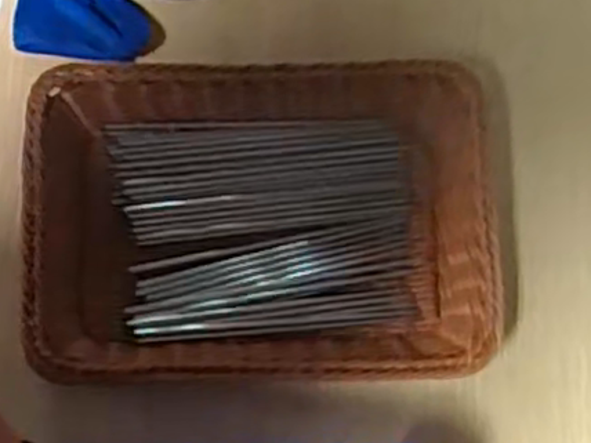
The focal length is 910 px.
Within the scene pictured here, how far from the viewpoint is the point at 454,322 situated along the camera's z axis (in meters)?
0.693

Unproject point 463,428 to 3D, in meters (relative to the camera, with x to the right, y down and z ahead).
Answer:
(0.129, 0.160, 0.707)

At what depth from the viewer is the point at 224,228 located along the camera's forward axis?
0.700 m

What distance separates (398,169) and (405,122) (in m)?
0.036

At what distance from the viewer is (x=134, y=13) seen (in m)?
0.763

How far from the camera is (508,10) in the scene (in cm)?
82.2

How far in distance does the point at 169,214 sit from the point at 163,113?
7.9cm

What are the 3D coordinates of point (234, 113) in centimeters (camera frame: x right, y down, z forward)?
(-4.8, -8.3, 71.1)

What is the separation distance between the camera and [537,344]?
73.1 cm

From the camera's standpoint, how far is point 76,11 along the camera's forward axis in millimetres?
768

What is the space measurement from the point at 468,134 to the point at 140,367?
305 mm

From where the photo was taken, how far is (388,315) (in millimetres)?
706

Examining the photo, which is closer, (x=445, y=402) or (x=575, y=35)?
(x=445, y=402)

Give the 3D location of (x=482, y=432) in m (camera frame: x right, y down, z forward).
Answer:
(0.144, 0.164, 0.709)

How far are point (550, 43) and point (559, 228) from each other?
0.540ft

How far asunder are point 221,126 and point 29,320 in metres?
0.213

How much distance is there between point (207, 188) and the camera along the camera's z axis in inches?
27.57

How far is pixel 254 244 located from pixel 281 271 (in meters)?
0.029

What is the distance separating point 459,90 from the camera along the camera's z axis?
2.324 feet

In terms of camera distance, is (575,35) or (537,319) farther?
(575,35)
